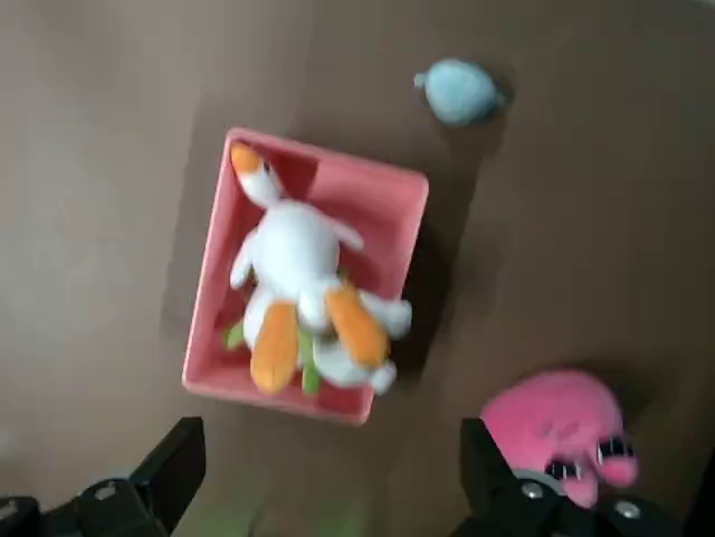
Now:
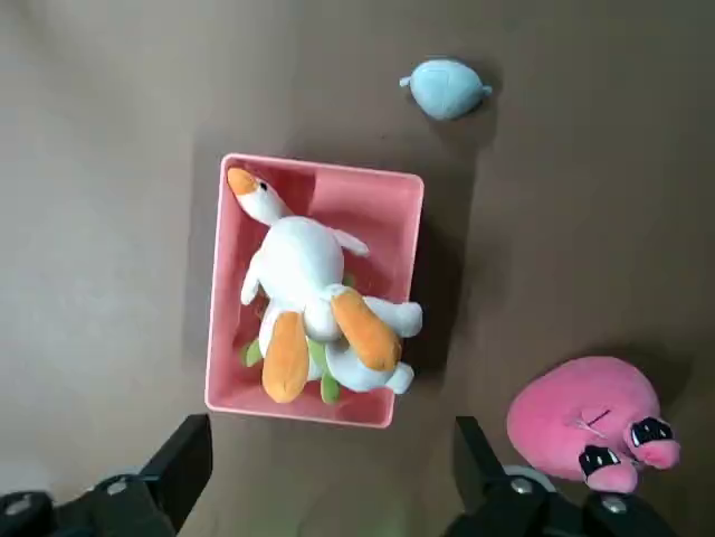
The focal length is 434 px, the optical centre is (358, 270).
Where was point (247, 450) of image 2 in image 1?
[217, 431]
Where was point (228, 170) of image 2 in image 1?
[232, 147]
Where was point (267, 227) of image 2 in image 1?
[264, 209]
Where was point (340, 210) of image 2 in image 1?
[339, 200]
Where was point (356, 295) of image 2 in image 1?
[352, 292]
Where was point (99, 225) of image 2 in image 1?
[86, 186]
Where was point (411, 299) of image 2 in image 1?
[403, 297]
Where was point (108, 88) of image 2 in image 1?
[110, 43]
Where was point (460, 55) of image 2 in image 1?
[478, 60]
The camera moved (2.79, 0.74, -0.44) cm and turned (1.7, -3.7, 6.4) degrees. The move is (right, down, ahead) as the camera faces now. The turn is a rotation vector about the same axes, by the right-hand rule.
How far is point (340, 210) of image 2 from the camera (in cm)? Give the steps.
Match in image 1: (339, 200)
Lens distortion: small
With the camera's turn undone = (339, 200) rotated by (-1.7, 3.7, -6.4) degrees = (360, 214)
Shift in x = 360 - 340 = 20 px
Pixels from centre = 360 - 358 = 2 px
Depth = (focal length · move right - pixels from centre · move ahead) / shift = (434 · 2.79 - 2 · (-0.44)) / 20 = (1210.86 - (-0.88)) / 20 = 1211.74 / 20 = 60.6 cm
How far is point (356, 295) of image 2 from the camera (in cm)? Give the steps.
Match in image 1: (352, 292)
Lens distortion: small
With the camera's turn undone = (352, 292) rotated by (-1.7, 3.7, -6.4) degrees = (383, 304)
Shift in x = 383 - 356 = 27 px
Pixels from centre = 383 - 358 = 25 px
Depth = (focal length · move right - pixels from centre · move ahead) / shift = (434 · 2.79 - 25 · (-0.44)) / 27 = (1210.86 - (-11)) / 27 = 1221.86 / 27 = 45.3 cm
